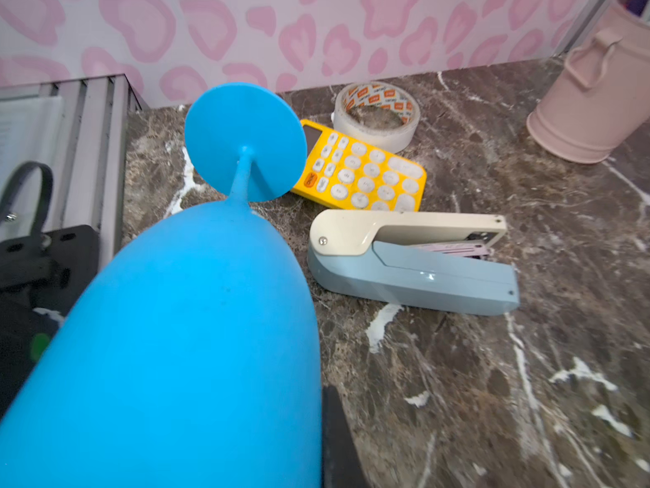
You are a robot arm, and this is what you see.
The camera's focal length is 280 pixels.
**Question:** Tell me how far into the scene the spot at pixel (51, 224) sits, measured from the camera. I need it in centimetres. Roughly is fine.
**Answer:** 22

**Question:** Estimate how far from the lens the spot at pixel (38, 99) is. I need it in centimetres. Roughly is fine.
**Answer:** 29

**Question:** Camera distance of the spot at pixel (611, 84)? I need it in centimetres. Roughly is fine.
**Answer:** 27

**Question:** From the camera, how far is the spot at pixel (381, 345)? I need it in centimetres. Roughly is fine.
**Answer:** 20

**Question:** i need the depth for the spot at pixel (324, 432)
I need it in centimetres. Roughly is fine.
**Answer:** 7

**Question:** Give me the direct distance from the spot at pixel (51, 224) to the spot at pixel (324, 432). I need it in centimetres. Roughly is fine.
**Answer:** 28

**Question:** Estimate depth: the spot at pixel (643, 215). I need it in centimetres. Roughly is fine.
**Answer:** 29

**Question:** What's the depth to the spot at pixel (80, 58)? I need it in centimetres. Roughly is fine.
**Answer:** 31

